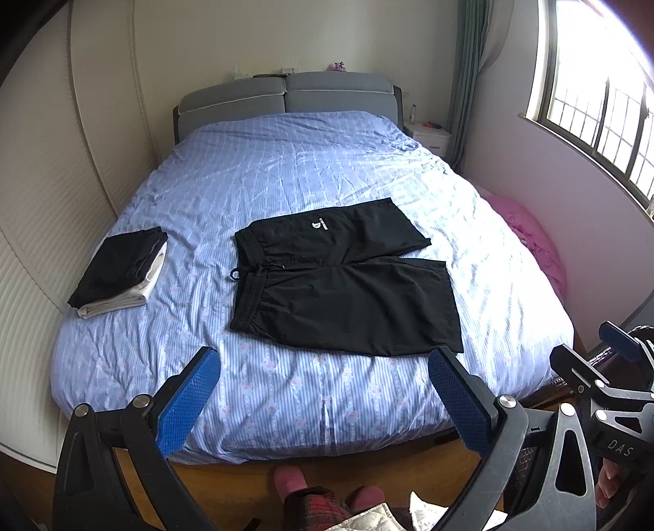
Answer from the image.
range to pixel (539, 263)	107.7 cm.
pixel (169, 176) depth (from camera)	111.4 cm.
pixel (126, 219)/pixel (287, 300) closer to camera	Pixel (287, 300).
sensor-to-pixel (391, 162) distance	111.9 cm.
pixel (345, 121) z-depth	147.1 cm.
estimated depth of pixel (329, 88)	159.0 cm.
dist pixel (169, 176) to pixel (539, 263)	217.1 cm.
pixel (329, 88)–pixel (391, 162) distance	109.4 cm.
